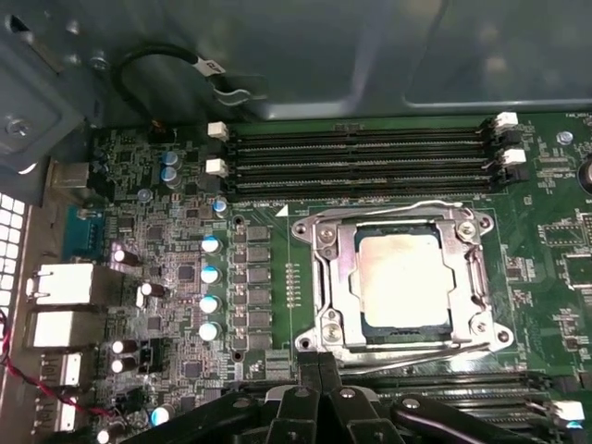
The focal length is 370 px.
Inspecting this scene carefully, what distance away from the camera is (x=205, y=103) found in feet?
0.62

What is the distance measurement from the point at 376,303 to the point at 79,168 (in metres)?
0.15

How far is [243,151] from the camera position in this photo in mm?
196

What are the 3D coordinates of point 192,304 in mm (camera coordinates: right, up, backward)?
(-49, -38, -179)

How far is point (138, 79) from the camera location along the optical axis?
164mm

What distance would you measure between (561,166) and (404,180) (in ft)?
0.28

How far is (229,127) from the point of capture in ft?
0.65

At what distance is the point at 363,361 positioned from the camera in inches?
6.67

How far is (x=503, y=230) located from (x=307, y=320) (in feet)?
0.36

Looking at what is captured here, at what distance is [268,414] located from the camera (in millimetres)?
107

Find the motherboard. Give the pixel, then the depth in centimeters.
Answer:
(177, 240), 18.7 centimeters

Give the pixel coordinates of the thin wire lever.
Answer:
[418,359]

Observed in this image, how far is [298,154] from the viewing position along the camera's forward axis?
0.639ft

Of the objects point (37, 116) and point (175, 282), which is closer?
point (37, 116)

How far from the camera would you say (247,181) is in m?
0.19

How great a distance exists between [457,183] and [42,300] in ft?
0.66

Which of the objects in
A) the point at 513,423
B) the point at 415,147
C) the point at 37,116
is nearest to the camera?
the point at 37,116

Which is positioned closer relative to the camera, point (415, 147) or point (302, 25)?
point (302, 25)

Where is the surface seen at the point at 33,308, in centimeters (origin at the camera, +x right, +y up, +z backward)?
(-10.9, -3.5, -15.2)

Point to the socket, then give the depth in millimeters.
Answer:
[402, 278], 173 millimeters
